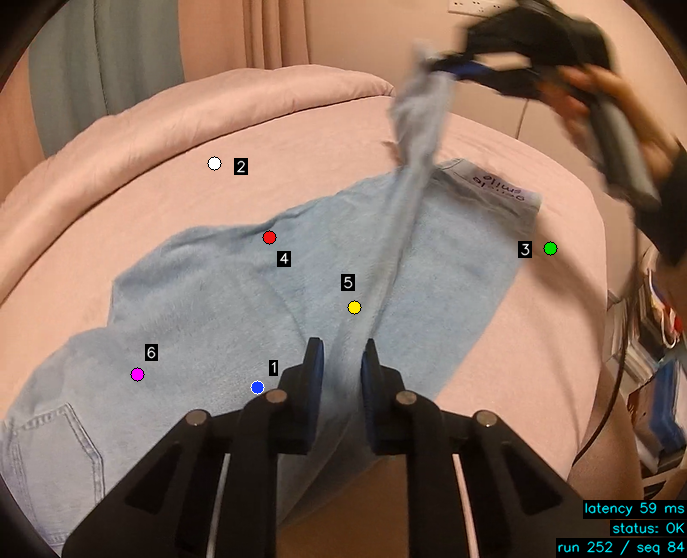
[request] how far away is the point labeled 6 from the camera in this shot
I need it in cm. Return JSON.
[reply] {"estimate_cm": 13}
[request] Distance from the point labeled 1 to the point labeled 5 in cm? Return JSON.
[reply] {"estimate_cm": 8}
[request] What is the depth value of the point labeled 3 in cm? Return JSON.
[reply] {"estimate_cm": 22}
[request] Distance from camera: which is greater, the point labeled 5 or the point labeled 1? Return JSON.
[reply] {"estimate": "point labeled 5"}
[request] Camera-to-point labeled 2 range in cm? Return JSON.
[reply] {"estimate_cm": 35}
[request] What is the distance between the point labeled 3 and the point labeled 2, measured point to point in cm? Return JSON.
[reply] {"estimate_cm": 47}
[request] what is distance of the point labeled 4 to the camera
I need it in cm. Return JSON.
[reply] {"estimate_cm": 21}
